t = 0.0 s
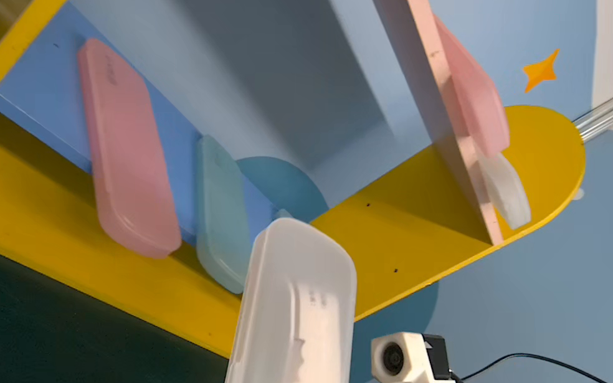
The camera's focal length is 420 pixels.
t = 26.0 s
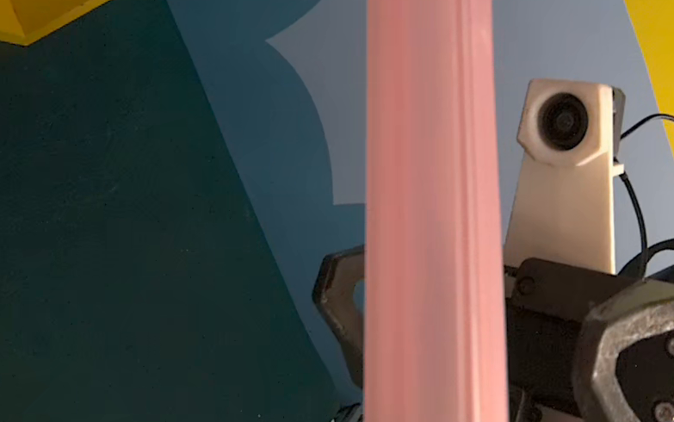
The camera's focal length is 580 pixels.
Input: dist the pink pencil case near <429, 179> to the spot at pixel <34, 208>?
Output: 44.2 cm
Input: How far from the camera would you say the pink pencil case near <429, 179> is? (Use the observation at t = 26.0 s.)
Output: 8.2 cm
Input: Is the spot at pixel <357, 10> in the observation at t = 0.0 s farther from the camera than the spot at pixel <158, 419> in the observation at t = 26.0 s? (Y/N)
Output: Y
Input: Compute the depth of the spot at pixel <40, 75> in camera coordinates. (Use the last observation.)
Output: 51.6 cm
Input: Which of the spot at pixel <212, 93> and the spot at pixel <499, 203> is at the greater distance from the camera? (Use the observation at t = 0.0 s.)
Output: The spot at pixel <212, 93>
